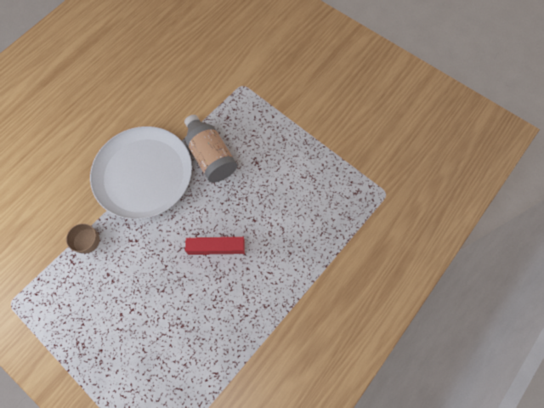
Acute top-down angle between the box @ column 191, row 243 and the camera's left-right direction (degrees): 1
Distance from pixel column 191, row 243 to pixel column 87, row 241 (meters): 0.213
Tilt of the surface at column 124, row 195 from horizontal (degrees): 0
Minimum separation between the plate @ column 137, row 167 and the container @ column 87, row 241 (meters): 0.041
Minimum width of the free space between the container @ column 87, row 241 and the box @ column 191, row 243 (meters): 0.173
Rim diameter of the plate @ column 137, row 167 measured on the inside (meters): 0.202
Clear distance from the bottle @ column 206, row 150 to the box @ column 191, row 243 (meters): 0.116
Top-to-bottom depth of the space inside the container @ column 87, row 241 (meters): 0.026
